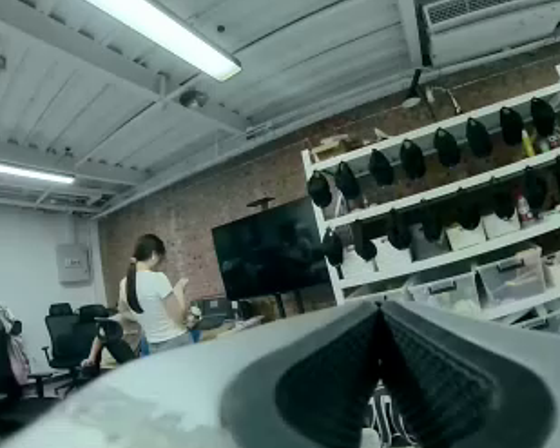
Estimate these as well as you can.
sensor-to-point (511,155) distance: 154 centimeters.
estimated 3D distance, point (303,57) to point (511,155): 193 centimeters.
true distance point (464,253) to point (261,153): 221 centimeters.
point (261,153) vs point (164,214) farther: Point (164,214).
